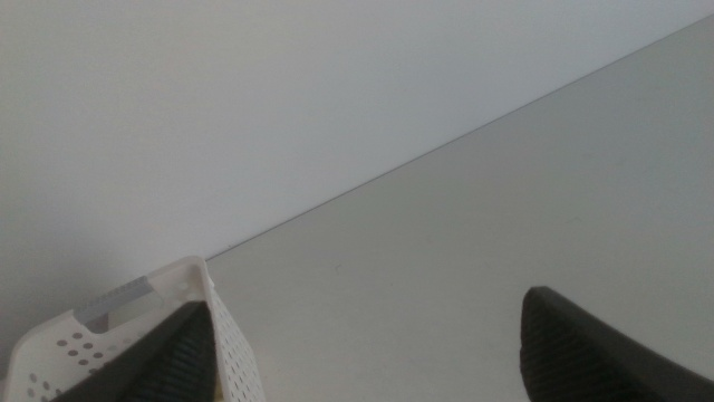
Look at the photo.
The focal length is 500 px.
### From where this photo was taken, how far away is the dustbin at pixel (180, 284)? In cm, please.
Close to 48.9 cm.

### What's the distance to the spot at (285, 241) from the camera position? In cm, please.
It's roughly 68.7 cm from the lens.

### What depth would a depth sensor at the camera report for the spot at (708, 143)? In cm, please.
Somewhere near 58.4 cm.

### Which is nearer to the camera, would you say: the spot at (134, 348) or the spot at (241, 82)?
the spot at (134, 348)

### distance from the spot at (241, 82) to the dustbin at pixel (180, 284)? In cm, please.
About 22.7 cm.

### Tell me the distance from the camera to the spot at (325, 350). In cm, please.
I'd estimate 54.5 cm.

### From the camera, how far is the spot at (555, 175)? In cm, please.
Looks like 62.1 cm.

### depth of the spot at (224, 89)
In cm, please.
About 55.8 cm.

